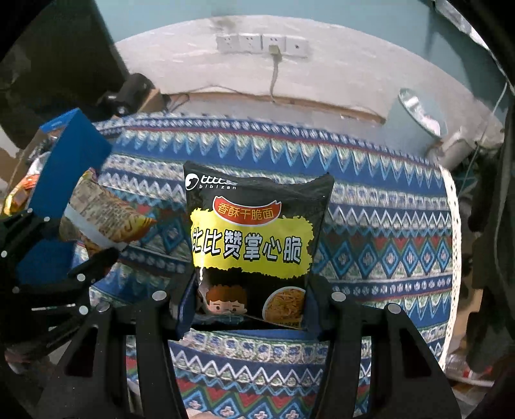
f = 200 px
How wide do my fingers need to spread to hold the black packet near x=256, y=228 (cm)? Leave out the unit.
6.0

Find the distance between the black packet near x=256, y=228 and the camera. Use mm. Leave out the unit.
91

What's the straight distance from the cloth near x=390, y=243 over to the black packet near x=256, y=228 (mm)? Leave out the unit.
231

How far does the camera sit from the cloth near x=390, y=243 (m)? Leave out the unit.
0.218

